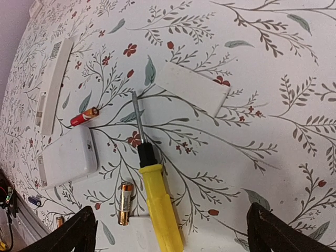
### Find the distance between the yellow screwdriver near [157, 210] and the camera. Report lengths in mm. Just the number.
123

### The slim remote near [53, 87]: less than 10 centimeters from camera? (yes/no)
No.

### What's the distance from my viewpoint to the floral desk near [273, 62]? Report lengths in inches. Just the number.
4.6

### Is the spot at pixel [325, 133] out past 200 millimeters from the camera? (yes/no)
No.

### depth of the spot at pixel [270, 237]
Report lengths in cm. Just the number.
6.6

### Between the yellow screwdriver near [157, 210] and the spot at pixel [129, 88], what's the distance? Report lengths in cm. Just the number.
11.4

